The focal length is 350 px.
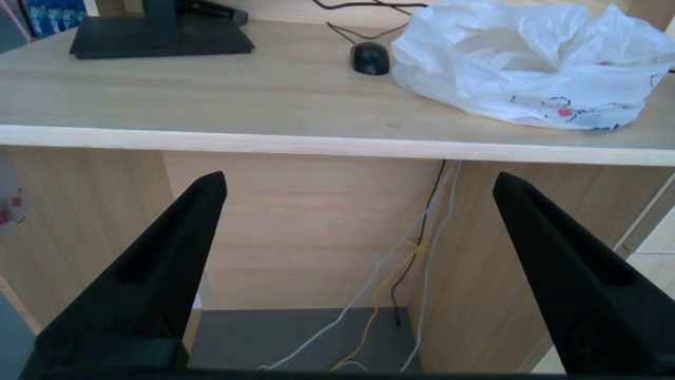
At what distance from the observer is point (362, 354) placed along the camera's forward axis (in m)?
1.094

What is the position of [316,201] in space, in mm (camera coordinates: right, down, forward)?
(-52, 19, 916)

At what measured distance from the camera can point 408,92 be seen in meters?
0.422

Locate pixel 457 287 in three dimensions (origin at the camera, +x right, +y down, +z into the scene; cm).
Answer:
(30.8, 23.8, 86.0)

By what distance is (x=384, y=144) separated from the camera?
346 mm

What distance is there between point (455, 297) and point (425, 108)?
25.01 inches

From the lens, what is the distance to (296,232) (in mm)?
987

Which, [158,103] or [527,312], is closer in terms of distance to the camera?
[158,103]

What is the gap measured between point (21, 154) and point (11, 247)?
4.41 inches

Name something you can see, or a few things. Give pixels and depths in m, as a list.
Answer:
- black mouse (370, 58): 0.459 m

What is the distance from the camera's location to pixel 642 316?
0.070 metres

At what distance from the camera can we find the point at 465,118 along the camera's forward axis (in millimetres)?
385

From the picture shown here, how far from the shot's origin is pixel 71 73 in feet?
1.288

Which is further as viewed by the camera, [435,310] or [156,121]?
[435,310]

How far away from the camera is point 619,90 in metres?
0.361

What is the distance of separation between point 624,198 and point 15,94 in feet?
2.420

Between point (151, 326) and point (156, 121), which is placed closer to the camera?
point (151, 326)

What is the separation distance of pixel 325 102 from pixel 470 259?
58.5cm
